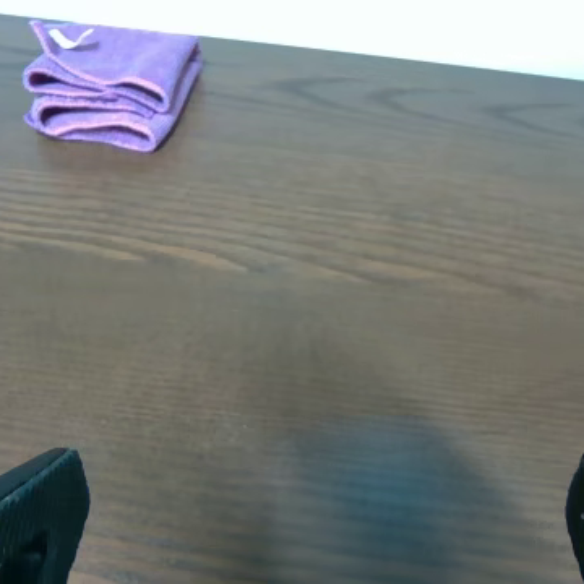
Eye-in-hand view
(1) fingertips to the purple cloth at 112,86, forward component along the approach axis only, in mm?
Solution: roughly 334 mm
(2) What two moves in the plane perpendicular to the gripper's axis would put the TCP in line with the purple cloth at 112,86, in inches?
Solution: 6.0 in to the left, then 1.6 in up
